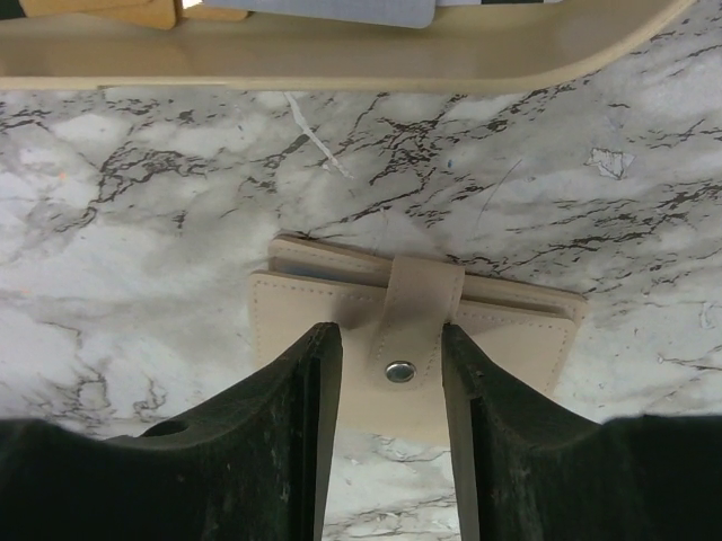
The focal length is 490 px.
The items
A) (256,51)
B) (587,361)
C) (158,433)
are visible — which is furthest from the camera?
(587,361)

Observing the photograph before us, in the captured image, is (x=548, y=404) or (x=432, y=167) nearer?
(x=548, y=404)

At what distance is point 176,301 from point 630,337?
0.162 metres

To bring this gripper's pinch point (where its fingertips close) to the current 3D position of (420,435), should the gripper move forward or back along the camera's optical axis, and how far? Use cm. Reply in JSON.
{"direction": "forward", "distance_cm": 3.8}

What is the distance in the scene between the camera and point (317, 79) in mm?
83

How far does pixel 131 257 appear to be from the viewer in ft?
0.586

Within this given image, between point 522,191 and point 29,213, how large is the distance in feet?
0.534

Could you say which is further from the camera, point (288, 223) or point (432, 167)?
point (288, 223)

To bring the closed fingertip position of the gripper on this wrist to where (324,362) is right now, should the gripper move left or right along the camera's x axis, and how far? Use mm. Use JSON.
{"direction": "left", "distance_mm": 18}

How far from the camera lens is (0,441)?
35 millimetres

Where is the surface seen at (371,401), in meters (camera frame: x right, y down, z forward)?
(0.004, 0.048, 0.180)

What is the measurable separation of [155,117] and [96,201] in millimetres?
41

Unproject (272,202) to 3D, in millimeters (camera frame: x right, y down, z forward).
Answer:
(-27, -21, 153)

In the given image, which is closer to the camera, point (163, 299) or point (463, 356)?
point (463, 356)

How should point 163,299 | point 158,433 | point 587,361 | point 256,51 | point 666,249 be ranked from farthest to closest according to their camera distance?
point 163,299 > point 587,361 > point 666,249 > point 256,51 > point 158,433

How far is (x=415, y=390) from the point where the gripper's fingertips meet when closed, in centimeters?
3.3

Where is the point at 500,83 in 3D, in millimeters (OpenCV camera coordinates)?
(22, -30, 77)

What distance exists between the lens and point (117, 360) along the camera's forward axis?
0.711 feet

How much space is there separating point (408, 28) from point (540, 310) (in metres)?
0.095

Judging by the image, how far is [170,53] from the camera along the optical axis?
0.102 meters

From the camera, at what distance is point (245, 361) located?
0.660 feet

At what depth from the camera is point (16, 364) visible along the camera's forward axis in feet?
0.763

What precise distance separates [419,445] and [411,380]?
2.52 inches

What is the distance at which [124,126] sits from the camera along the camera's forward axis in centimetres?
14.8

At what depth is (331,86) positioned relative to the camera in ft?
0.273

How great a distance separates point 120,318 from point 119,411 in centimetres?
6.7

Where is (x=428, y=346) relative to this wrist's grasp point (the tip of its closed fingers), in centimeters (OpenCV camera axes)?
(1.3, 0.5, 0.9)
